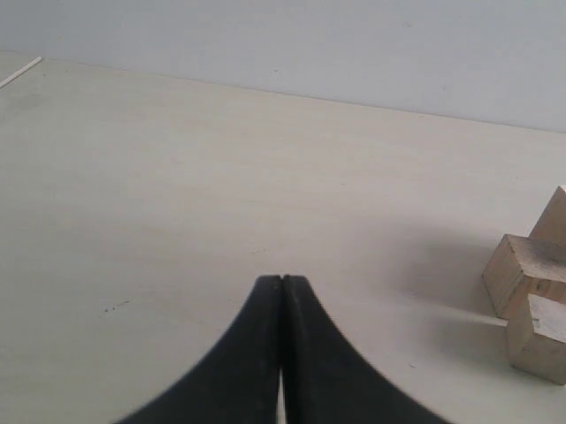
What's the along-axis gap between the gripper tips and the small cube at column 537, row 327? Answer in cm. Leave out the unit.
15
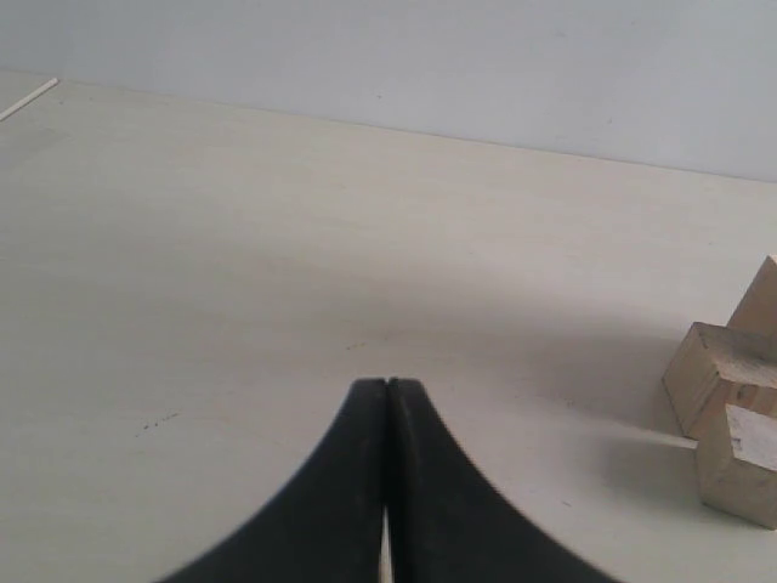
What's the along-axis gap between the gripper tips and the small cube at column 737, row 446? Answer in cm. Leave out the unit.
15
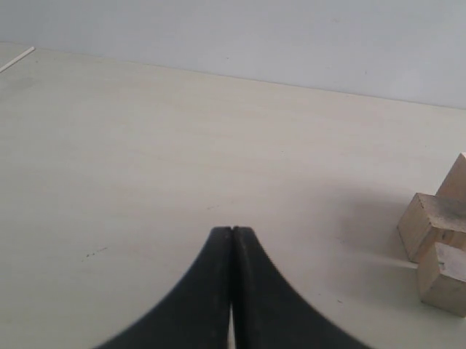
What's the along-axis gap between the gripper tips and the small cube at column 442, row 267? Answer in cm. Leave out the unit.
15
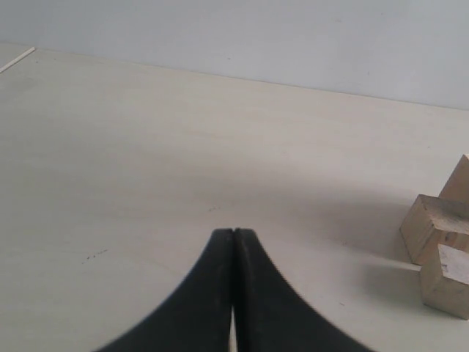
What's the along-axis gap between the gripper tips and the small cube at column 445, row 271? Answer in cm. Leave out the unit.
15
